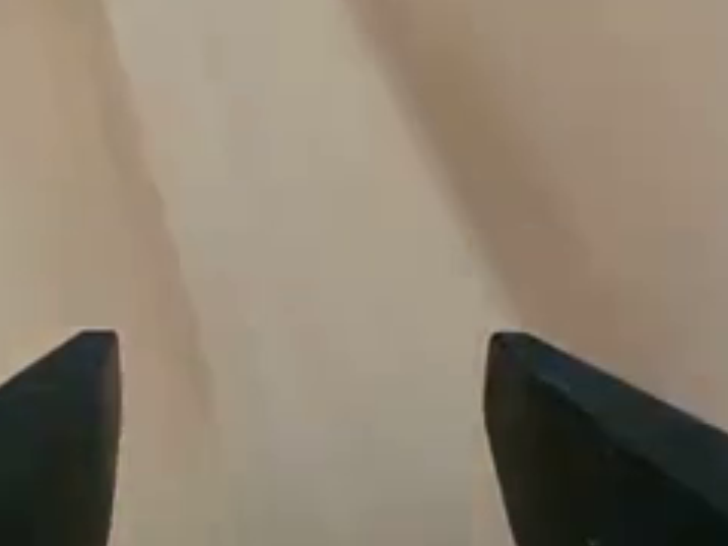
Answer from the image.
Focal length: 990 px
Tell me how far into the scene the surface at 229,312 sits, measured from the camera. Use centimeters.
It's 16.6 centimeters away.
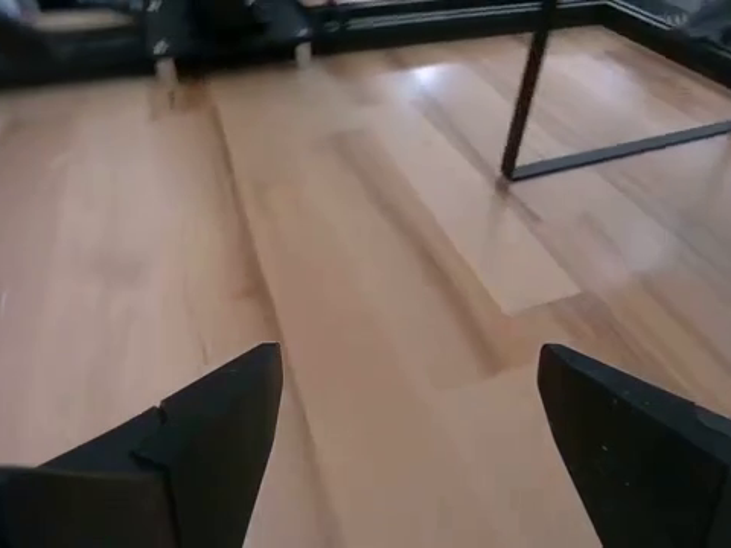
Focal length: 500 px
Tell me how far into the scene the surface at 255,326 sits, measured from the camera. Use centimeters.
It's 20.8 centimeters away.
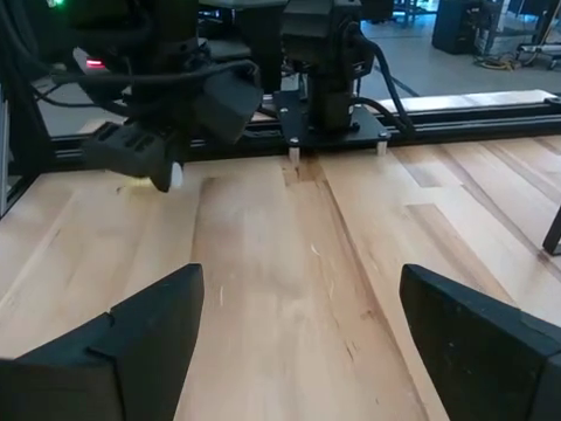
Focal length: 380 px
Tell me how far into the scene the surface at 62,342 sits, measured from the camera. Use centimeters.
It's 6.2 centimeters away.
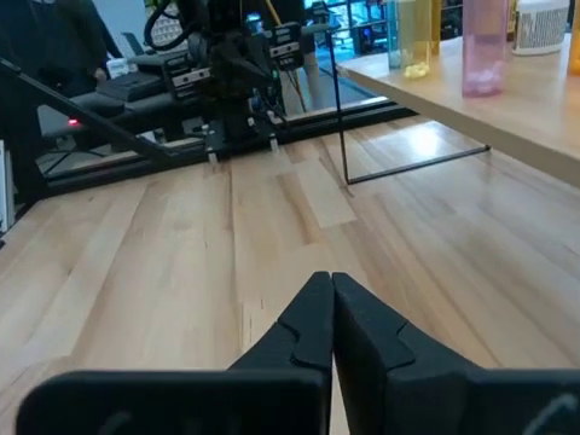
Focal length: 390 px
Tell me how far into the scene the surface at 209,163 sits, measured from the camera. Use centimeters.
It's 67.2 centimeters away.
